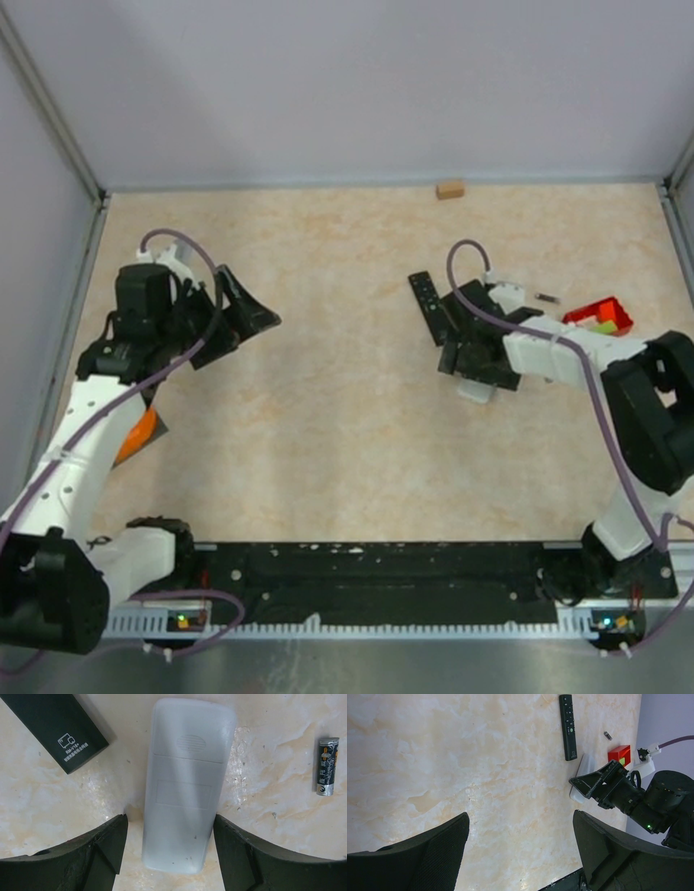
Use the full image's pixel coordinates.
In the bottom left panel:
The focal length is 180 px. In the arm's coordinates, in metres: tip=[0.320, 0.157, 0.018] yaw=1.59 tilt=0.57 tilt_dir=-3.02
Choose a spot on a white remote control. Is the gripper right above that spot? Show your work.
White remote control: pixel (186, 785)
Where the gripper would land: (168, 818)
Error right in the picture ≈ 0.013 m
Error up in the picture ≈ 0.033 m
Picture right, in the arm's axes = (cos(yaw), sin(yaw)) = (cos(1.59), sin(1.59)) = (-0.019, 1.000)
Picture up, in the arm's axes = (-sin(yaw), cos(yaw)) = (-1.000, -0.019)
Move = error right * picture right + error up * picture up = 0.013 * (-0.019, 1.000) + 0.033 * (-1.000, -0.019) = (-0.033, 0.012) m
Target = tip + move = (0.320, 0.157) + (-0.033, 0.012) = (0.287, 0.169) m
Distance to move = sqrt((-0.033)^2 + 0.012^2) = 0.035 m
Lined up (within 0.02 m)? 0.035 >= 0.02, so no
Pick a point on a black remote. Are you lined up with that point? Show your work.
Black remote: pixel (53, 728)
Where the gripper would land: (168, 818)
Error right in the picture ≈ -0.077 m
Error up in the picture ≈ 0.069 m
Picture right, in the arm's axes = (cos(yaw), sin(yaw)) = (cos(1.59), sin(1.59)) = (-0.019, 1.000)
Picture up, in the arm's axes = (-sin(yaw), cos(yaw)) = (-1.000, -0.019)
Move = error right * picture right + error up * picture up = -0.077 * (-0.019, 1.000) + 0.069 * (-1.000, -0.019) = (-0.068, -0.078) m
Target = tip + move = (0.320, 0.157) + (-0.068, -0.078) = (0.252, 0.079) m
Distance to move = sqrt((-0.068)^2 + (-0.078)^2) = 0.103 m
Lined up (within 0.02 m)? 0.103 >= 0.02, so no
